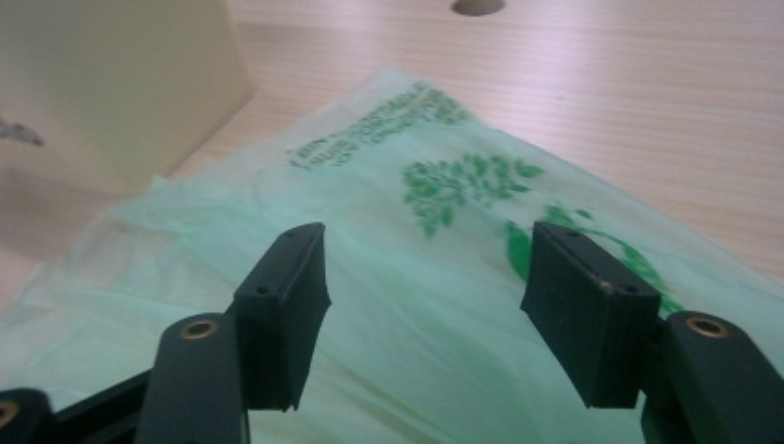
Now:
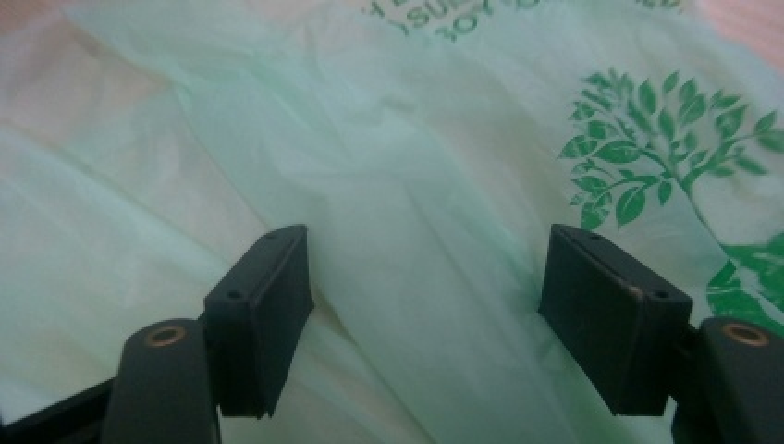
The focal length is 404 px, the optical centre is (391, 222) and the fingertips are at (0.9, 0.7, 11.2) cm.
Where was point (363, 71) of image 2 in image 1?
[290, 197]
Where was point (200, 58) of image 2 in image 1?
[193, 215]
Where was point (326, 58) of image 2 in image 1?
[266, 195]
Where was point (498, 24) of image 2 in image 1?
[363, 154]
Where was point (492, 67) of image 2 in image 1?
[363, 177]
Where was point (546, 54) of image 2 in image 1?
[393, 160]
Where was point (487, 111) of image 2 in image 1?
[364, 200]
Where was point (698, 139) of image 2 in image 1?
[488, 183]
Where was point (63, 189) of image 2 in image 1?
[117, 308]
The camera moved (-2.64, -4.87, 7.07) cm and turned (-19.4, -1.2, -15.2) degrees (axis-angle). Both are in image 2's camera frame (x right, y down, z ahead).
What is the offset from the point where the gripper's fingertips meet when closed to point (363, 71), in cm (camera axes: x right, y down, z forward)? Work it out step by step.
In image 1: (290, 197)
Lens distortion: small
Corrected for the turn = (290, 197) rotated by (19.4, 1.2, 15.2) degrees = (320, 25)
Disparity in y = 25 - 71 = -46 px
Pixels from centre = 25 - 222 = -197 px
Depth = (focal length * move down - pixels from centre * move ahead) / disparity = (404 * (-4.87) - (-197) * 7.07) / (-46) = (-1967.48 - (-1392.79)) / (-46) = -574.69 / (-46) = 12.5 cm
Right of the camera = (x - centre x) * depth / focal length = (363 - 391) * 12.5 / 404 = -0.9 cm
Down from the camera = (y - centre y) * depth / focal length = (71 - 222) * 12.5 / 404 = -4.7 cm
From the fingertips = (right, down, depth) - fingertips = (-0.9, -4.7, 12.5) - (0.9, 0.7, 11.2) = (-1.8, -5.4, 1.3) cm
Would closing now pinch that exact spot? no
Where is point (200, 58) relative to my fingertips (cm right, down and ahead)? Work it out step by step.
In image 1: (193, 215)
Lens distortion: small
Corrected for the turn = (193, 215) rotated by (19.4, 1.2, 15.2) degrees = (215, 17)
Disparity in y = 17 - 58 = -41 px
Pixels from centre = 17 - 222 = -205 px
Depth = (focal length * move down - pixels from centre * move ahead) / disparity = (404 * (-4.87) - (-205) * 7.07) / (-41) = (-1967.48 - (-1449.35)) / (-41) = -518.13 / (-41) = 12.6 cm
Right of the camera = (x - centre x) * depth / focal length = (200 - 391) * 12.6 / 404 = -6.0 cm
Down from the camera = (y - centre y) * depth / focal length = (58 - 222) * 12.6 / 404 = -5.1 cm
From the fingertips = (right, down, depth) - fingertips = (-6.0, -5.1, 12.6) - (0.9, 0.7, 11.2) = (-6.9, -5.8, 1.4) cm
Would closing now pinch that exact spot? no
